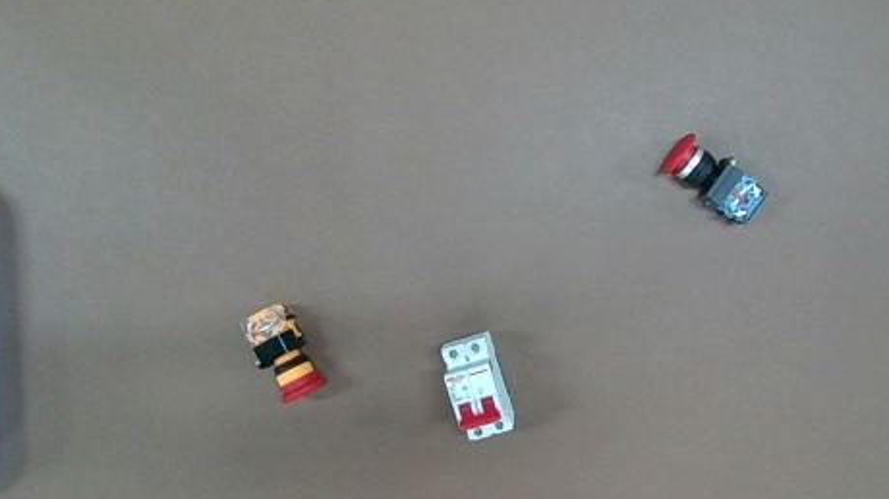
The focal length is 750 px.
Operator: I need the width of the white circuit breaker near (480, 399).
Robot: Looks like 43 mm.
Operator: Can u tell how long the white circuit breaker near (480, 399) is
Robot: I'd guess 77 mm.
